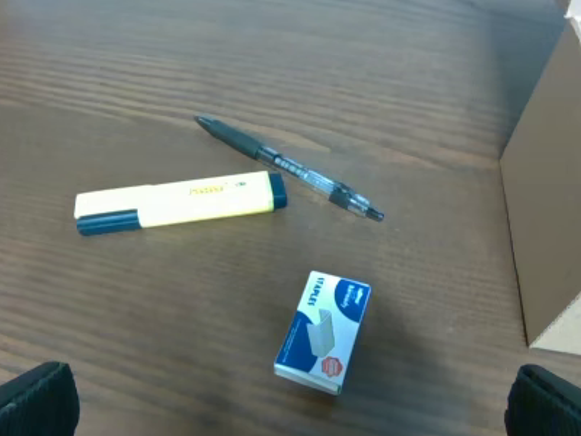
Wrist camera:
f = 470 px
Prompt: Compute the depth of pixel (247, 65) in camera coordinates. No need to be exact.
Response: Depth: 372 mm.

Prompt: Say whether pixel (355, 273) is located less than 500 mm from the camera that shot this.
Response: yes

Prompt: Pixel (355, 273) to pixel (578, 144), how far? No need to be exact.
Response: 120 mm or so.

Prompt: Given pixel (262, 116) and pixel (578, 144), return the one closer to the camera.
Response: It looks like pixel (578, 144) is nearer.

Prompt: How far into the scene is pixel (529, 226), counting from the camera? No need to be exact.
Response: Its depth is about 246 mm.

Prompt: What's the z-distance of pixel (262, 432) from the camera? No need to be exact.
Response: Depth: 200 mm.

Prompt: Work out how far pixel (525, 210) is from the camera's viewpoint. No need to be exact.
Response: Maybe 254 mm.

